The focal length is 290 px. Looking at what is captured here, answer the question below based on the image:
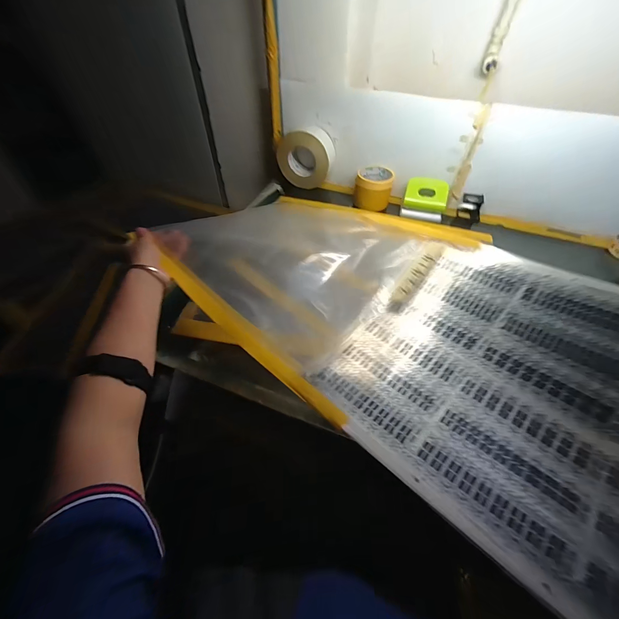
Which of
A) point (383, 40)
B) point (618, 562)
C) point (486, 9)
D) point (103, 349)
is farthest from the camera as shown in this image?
point (383, 40)

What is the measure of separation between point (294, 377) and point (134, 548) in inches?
7.90

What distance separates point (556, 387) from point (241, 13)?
0.966 m

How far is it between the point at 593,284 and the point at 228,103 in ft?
3.138

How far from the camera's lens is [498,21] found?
0.618 m

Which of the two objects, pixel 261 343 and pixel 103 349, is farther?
pixel 261 343

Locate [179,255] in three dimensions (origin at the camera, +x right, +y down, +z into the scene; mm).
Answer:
(-219, -91, 486)

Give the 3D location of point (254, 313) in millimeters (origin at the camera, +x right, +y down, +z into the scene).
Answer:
(-83, 6, 432)

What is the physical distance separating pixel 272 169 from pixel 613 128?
801mm

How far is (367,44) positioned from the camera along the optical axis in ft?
2.481

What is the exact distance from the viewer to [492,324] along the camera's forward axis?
1.180ft

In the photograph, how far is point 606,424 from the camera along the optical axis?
28.2cm

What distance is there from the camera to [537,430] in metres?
0.290

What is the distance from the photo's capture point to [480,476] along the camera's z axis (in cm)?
26.4

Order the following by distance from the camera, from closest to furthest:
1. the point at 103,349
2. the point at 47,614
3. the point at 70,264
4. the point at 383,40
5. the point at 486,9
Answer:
the point at 47,614
the point at 103,349
the point at 486,9
the point at 383,40
the point at 70,264

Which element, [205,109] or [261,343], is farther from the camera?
[205,109]

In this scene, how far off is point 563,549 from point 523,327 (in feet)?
0.703

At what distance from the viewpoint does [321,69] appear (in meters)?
0.665

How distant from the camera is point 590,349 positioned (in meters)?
0.311

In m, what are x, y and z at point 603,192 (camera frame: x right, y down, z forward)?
(0.660, -0.262, 0.648)

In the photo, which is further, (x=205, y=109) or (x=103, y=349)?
(x=205, y=109)

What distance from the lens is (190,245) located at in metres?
0.500

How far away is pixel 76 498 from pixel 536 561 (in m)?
0.348
